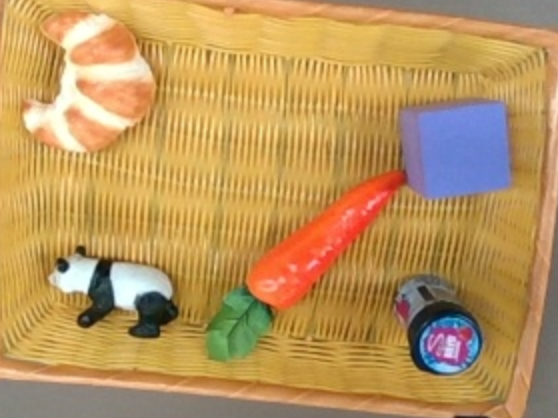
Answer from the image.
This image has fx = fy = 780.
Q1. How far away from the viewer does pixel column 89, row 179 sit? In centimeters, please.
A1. 58.3 cm

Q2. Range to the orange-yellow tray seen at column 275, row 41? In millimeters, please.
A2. 551 mm

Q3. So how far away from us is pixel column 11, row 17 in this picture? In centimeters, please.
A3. 51.4 cm

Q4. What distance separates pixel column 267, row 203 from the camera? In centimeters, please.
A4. 59.4 cm

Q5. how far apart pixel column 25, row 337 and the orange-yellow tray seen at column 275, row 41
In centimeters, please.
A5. 28.3 cm

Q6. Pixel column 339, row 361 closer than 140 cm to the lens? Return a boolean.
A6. true

